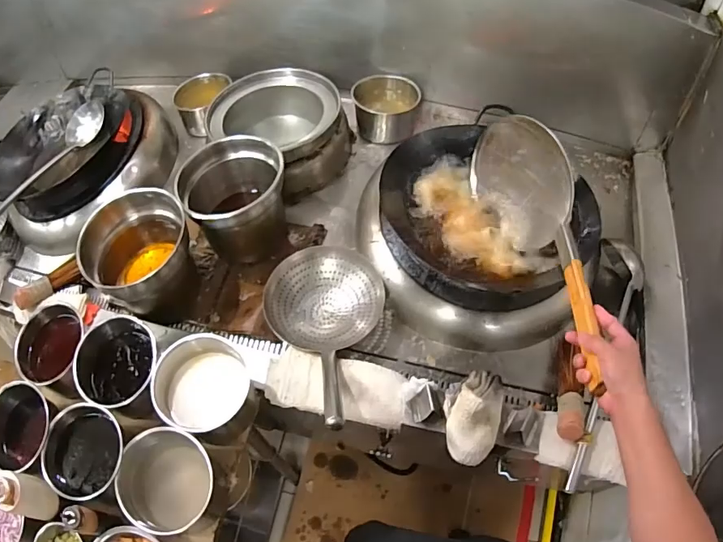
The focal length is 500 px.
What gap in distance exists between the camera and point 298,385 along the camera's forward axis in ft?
2.80

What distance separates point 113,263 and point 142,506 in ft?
1.64

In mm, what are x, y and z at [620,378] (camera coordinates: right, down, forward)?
(312, 124, 532)

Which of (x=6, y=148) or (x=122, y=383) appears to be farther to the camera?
(x=6, y=148)

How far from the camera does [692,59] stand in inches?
36.07

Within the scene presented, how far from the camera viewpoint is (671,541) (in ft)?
1.24

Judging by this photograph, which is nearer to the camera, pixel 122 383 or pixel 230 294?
pixel 122 383

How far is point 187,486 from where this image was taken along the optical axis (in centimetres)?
73.4

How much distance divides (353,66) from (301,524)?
1285mm

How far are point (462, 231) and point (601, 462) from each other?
489 mm

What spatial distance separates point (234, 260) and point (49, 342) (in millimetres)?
439

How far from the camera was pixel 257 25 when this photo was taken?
49.22 inches

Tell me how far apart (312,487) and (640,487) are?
111.7cm

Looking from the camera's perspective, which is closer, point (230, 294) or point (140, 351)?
point (140, 351)

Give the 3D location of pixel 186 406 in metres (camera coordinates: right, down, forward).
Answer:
(-0.303, 0.225, 0.795)

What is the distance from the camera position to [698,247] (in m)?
0.86

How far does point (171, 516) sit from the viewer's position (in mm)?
701

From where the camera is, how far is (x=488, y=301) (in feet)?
2.90

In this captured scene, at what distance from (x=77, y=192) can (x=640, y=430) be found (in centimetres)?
123.3

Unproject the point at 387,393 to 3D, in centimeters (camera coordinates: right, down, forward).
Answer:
(4.4, 21.0, 83.4)

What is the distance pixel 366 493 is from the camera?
135.5cm
